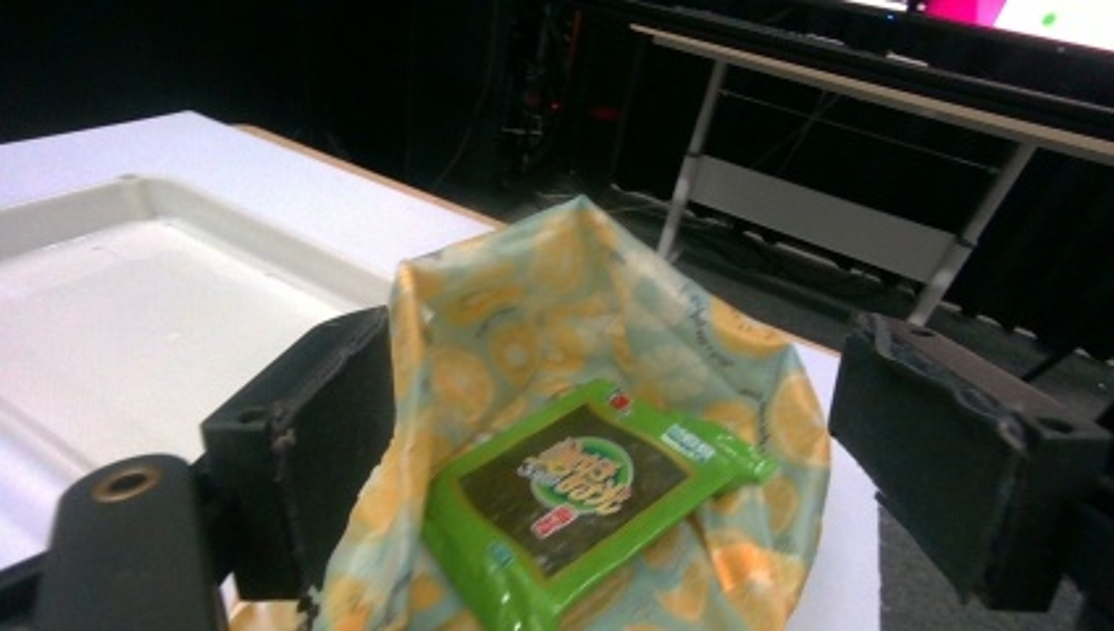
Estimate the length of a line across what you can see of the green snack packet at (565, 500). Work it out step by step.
True size ≈ 14.3 cm
Endpoints: (453, 580), (682, 417)
Apparent size = √((682 - 453)² + (580 - 417)²) = 281 px
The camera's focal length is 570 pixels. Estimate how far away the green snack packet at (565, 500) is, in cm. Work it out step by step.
Distance from the camera = focal length × true size / apparent size = 570 × 14.3 / 281 = 29.0 cm
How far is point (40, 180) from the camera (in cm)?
50.0
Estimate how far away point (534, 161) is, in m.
2.185
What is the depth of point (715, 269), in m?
2.019
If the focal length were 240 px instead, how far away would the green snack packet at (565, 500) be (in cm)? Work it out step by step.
Distance from the camera = focal length × true size / apparent size = 240 × 14.3 / 281 = 12.2 cm
